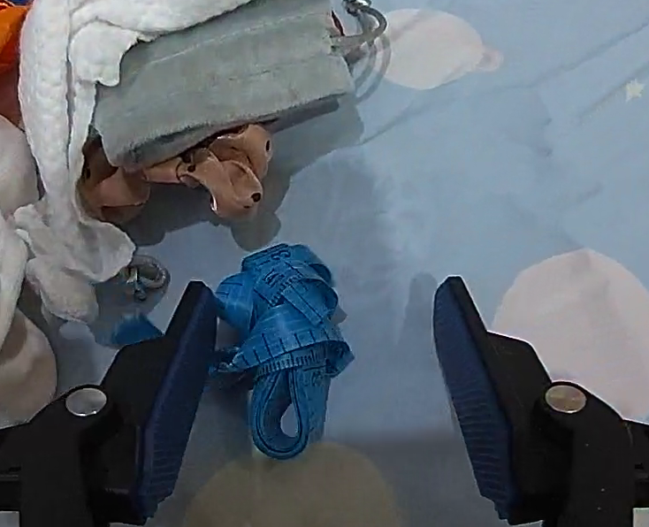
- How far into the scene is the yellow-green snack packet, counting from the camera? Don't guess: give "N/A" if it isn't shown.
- N/A
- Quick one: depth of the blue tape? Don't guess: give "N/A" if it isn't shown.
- 12.0 cm
